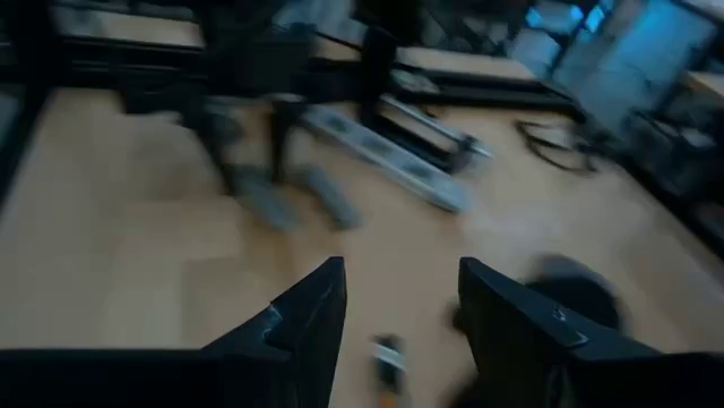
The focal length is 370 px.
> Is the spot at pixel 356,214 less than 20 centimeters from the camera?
no
